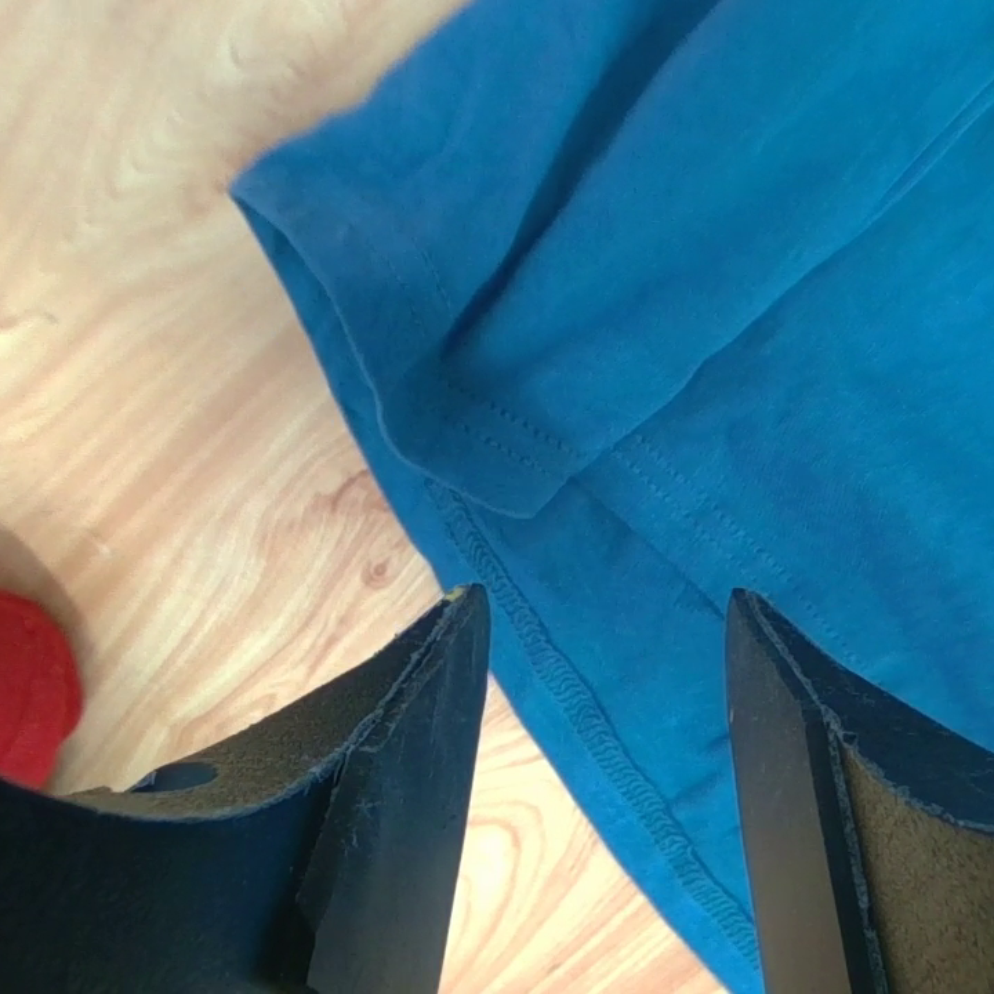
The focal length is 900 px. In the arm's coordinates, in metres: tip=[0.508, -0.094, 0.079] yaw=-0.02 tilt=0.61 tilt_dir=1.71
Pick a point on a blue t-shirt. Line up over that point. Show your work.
Blue t-shirt: pixel (921, 315)
Going straight down, the gripper lands at: (639, 515)
Gap right in the image ≈ 0.060 m
Gap up in the image ≈ 0.047 m
Image right, in the arm's axes = (cos(yaw), sin(yaw)) = (cos(-0.02), sin(-0.02)) = (1.000, -0.020)
Image up, in the arm's axes = (-sin(yaw), cos(yaw)) = (0.020, 1.000)
Move = gap right × image right + gap up × image up = 0.060 × (1.000, -0.020) + 0.047 × (0.020, 1.000) = (0.061, 0.046) m
Goal = tip + move = (0.508, -0.094) + (0.061, 0.046) = (0.569, -0.048) m
Length of the move = √(0.061² + 0.046²) = 0.076 m
Lined up to begin with (within 0.02 m)? 0.076 ≥ 0.02, so no
